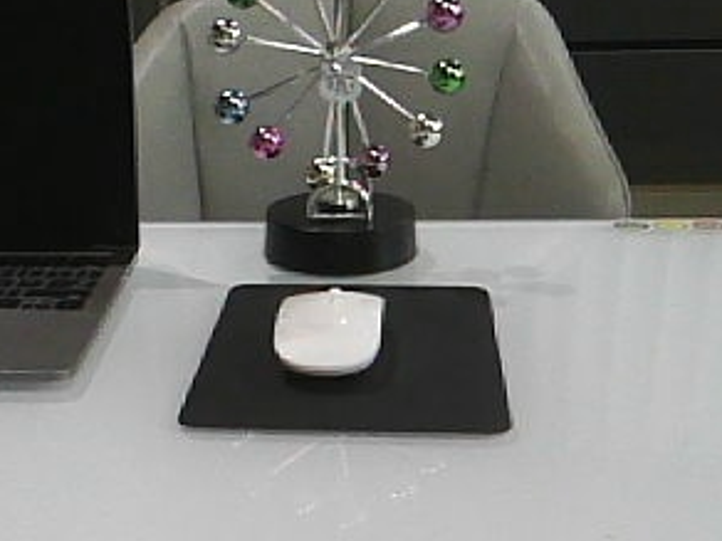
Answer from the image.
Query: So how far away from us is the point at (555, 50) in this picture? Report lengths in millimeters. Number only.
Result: 1030
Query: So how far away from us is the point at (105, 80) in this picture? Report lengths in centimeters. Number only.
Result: 79.4
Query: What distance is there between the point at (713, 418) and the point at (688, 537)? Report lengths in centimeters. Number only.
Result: 11.8
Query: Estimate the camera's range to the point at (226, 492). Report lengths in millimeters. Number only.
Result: 525
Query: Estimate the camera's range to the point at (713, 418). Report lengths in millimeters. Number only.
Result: 601
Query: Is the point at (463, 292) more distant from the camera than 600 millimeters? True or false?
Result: true
